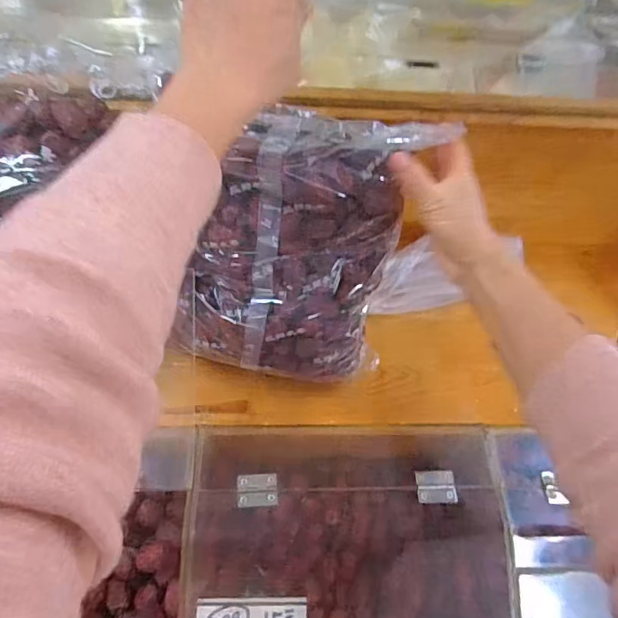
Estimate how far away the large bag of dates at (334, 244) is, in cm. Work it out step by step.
Opposite edges: (354, 119), (248, 369)
True size: about 26.0 cm
Size in the image = sqrt((354 - 248)^2 + (369 - 119)^2) = 272 px
Focal length: about 500 px
Depth = focal length * true size / size in the image = 500 * 26.0 / 272 = 47.8 cm
